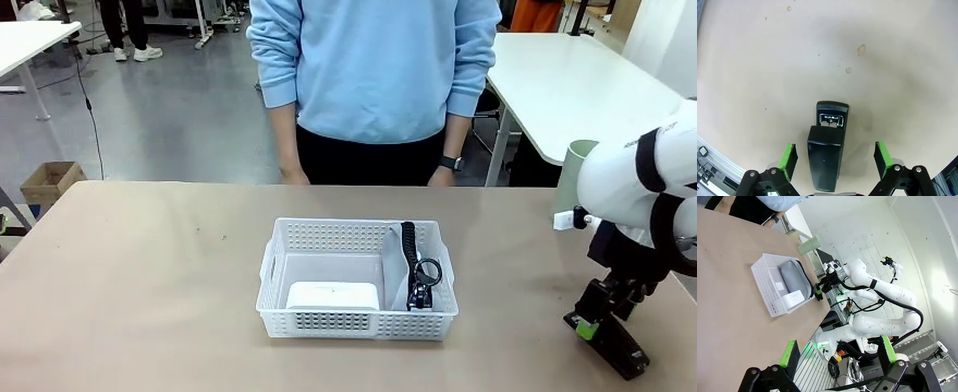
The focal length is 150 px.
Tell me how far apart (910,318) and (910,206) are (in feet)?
8.842

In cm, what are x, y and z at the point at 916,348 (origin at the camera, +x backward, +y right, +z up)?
(-289.5, 208.8, -122.9)

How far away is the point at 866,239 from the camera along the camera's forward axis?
3.177 meters

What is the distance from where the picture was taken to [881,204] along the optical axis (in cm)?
293.3

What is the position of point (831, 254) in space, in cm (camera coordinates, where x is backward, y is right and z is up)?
(-342.3, 10.3, 99.7)

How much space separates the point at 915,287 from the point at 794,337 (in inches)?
133.10

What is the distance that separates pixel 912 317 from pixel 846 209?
3.087 meters

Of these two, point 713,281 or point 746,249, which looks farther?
point 746,249

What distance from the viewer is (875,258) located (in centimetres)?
321.5

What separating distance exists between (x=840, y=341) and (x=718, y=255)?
87.3 cm

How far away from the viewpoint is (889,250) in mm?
3103

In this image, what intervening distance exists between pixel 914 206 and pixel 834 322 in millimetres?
2674

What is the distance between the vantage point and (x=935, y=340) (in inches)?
111.88

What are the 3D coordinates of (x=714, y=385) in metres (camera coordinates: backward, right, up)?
(-0.196, -0.231, -0.184)

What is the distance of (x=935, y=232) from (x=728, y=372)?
9.797 ft

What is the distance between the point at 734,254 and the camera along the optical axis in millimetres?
401

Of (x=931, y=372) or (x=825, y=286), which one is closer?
(x=931, y=372)

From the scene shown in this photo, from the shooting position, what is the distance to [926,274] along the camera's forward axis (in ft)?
9.012

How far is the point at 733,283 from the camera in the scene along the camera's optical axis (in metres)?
0.365

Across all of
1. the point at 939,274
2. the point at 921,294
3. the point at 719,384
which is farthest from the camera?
the point at 921,294

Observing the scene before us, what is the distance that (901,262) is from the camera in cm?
307.7

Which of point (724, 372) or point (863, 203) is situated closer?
point (724, 372)

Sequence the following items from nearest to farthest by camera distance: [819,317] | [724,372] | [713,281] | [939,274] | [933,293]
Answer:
1. [724,372]
2. [713,281]
3. [819,317]
4. [939,274]
5. [933,293]
